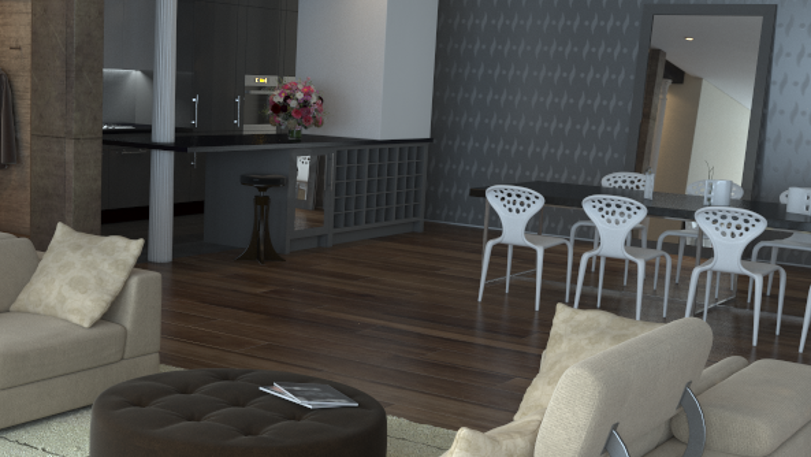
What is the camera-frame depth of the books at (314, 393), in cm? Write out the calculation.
Opposite edges: (272, 387), (357, 405)
True size parallel to the image plane ≈ 31.7 cm
Size in the image = √((357 - 272)² + (405 - 387)²) = 87 px
Focal length ≈ 1210 px
Depth = focal length × true size / size in the image = 1210 × 31.7 / 87 = 440.9 cm
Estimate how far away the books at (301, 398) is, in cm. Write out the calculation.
Opposite edges: (263, 392), (348, 397)
True size parallel to the image plane ≈ 30.9 cm
Size in the image = √((348 - 263)² + (397 - 392)²) = 85 px
Depth = focal length × true size / size in the image = 1210 × 30.9 / 85 = 439.9 cm
